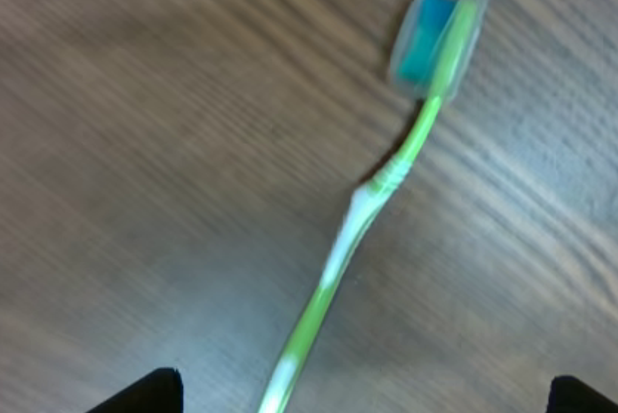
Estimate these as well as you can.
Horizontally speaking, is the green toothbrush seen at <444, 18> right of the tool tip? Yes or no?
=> Yes
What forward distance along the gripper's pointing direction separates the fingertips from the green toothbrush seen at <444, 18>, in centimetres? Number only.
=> 9.6
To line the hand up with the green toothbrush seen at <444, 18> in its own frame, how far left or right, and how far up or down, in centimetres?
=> 2.5 right, then 6.3 up
